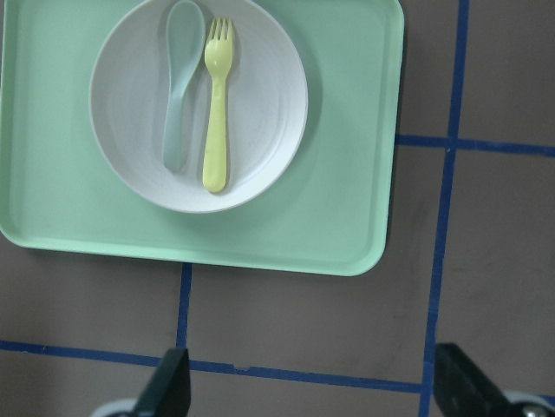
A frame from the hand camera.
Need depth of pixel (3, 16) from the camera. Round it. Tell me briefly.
Pixel (3, 16) is at a depth of 39 cm.

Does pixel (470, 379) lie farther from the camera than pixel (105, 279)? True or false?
false

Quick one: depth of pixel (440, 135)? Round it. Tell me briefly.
Measured from the camera, pixel (440, 135) is 38 cm away.

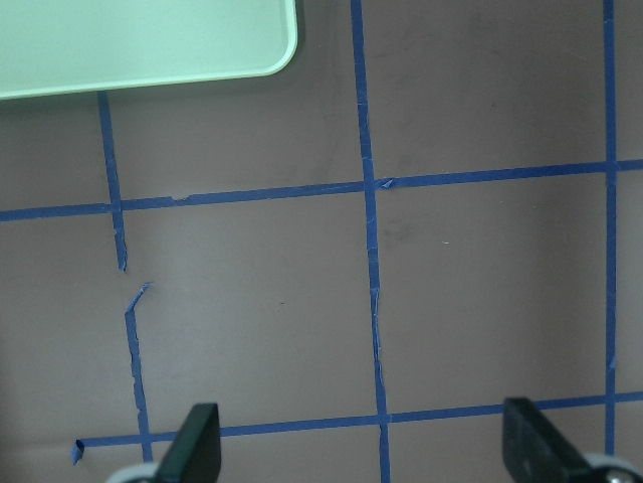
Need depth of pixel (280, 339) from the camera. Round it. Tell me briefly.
Pixel (280, 339) is at a depth of 47 cm.

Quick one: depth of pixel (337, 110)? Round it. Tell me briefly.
Measured from the camera, pixel (337, 110) is 44 cm away.

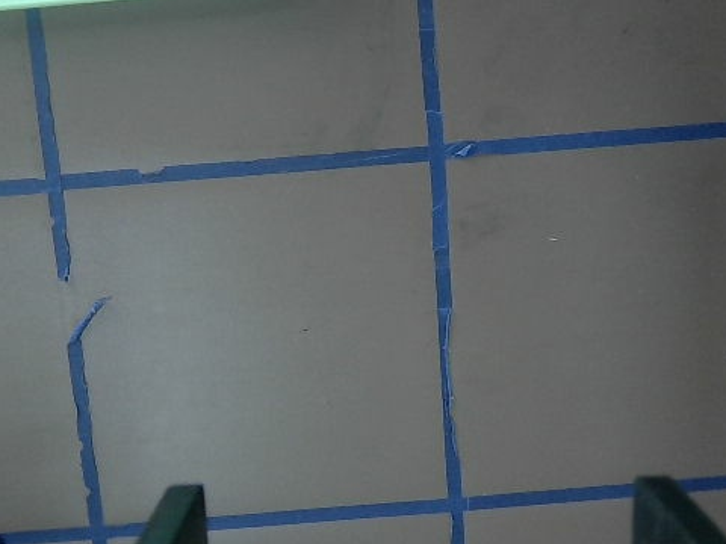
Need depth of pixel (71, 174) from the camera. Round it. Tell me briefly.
Pixel (71, 174) is at a depth of 44 cm.

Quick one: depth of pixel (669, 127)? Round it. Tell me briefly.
Measured from the camera, pixel (669, 127) is 44 cm away.

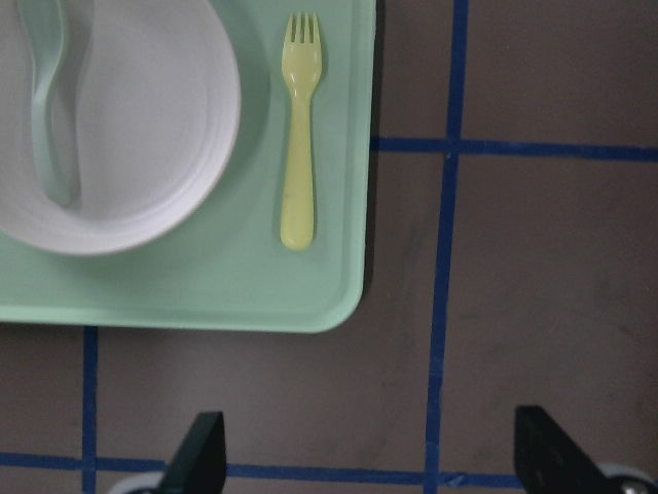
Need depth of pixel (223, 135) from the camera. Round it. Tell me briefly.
Pixel (223, 135) is at a depth of 31 cm.

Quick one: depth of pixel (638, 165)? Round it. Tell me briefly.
Measured from the camera, pixel (638, 165) is 32 cm away.

